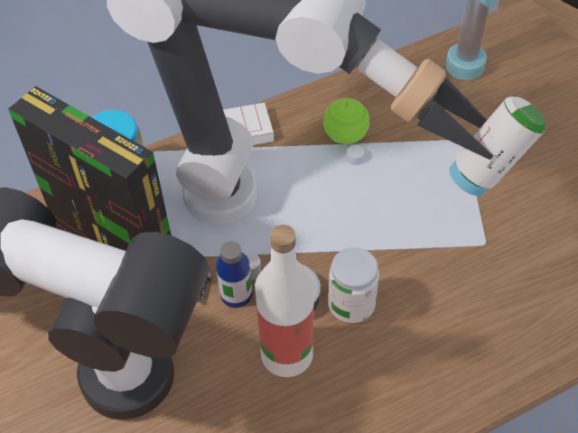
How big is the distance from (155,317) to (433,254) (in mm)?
555

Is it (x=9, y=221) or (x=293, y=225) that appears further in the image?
(x=293, y=225)

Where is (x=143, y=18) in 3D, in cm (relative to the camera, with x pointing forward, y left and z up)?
(107.9, 18.3, 24.8)

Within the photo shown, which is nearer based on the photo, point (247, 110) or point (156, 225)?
point (156, 225)

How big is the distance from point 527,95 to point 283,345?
711 mm

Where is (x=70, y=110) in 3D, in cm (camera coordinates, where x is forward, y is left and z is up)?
(115.7, 29.3, 14.2)

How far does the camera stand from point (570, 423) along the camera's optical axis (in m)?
1.966

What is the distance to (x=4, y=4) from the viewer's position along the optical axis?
2855 millimetres

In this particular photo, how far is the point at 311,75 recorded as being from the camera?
264.0cm

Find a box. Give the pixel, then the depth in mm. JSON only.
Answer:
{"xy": [89, 172], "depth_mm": 1145}

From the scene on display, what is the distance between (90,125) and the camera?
44.88 inches

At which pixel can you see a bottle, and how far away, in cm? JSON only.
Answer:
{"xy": [234, 275], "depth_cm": 123.3}

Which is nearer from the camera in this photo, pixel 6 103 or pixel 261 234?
pixel 261 234

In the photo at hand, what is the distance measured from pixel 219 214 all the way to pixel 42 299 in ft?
0.982

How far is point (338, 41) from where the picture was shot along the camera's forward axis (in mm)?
1072

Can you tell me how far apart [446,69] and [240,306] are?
61.9 cm

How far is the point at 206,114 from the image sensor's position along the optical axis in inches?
48.51

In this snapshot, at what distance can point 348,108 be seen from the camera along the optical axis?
1440 mm

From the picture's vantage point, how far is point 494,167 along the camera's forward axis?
43.69 inches
